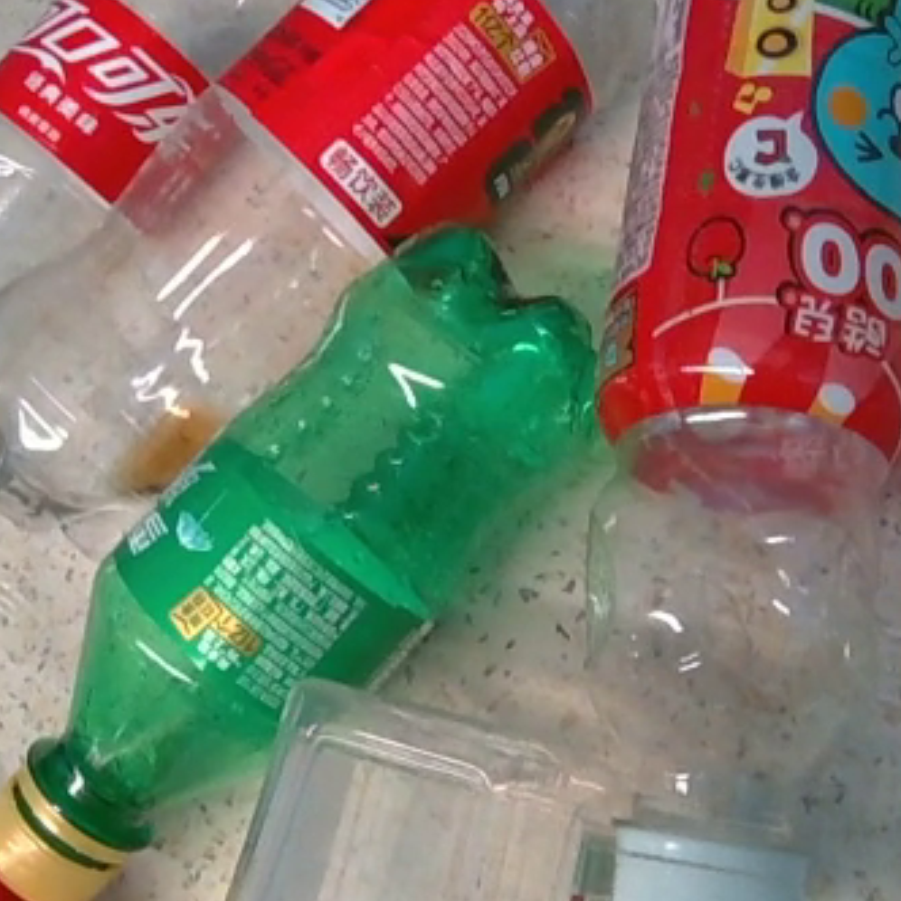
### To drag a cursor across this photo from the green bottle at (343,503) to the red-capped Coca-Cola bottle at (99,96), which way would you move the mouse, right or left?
left

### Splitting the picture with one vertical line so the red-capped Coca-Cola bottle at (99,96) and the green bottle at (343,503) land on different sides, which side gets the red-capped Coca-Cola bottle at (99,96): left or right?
left

